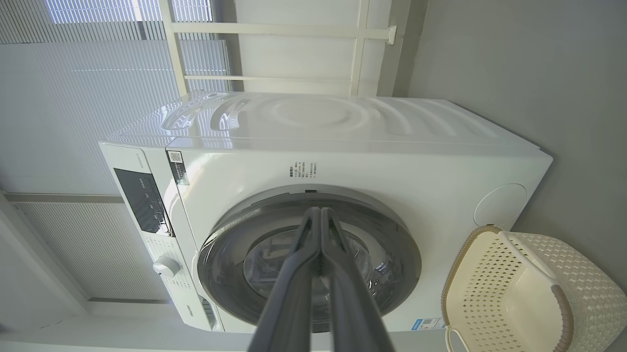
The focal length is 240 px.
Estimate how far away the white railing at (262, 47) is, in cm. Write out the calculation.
True span ≈ 79.1 cm
Edges: (168, 47), (363, 47)
Apparent span = 363 − 168 = 195 px
Distance = focal length × true span ÷ apparent span = 240 × 79.1 ÷ 195 = 97.4 cm
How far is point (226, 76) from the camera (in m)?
1.05
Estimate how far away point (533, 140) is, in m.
0.48
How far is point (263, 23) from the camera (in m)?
0.94
